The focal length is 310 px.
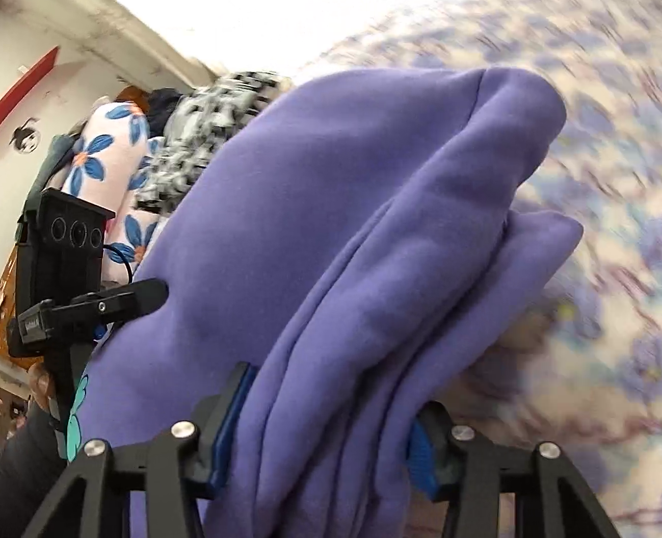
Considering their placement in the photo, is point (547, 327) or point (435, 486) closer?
point (435, 486)

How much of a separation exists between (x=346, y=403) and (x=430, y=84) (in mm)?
135

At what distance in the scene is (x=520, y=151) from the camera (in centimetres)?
9.4

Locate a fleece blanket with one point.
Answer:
(652, 243)

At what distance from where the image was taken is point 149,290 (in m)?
0.134

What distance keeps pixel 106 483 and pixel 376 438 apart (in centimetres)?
7.7

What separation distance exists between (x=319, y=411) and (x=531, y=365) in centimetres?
14.2

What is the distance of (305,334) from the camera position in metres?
0.090

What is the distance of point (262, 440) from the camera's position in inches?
3.00

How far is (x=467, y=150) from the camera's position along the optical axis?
9.5 centimetres

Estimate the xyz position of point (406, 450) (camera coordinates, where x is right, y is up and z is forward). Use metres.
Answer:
(0.023, -0.055, 0.082)

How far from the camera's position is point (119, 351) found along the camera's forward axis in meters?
0.121

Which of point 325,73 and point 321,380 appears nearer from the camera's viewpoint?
point 321,380

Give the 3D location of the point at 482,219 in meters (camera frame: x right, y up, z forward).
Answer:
(0.049, 0.017, 0.091)

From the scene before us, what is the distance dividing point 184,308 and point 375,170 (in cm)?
10.0

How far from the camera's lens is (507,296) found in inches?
3.59

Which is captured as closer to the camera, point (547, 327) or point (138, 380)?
point (138, 380)

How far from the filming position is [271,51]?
3.749 feet
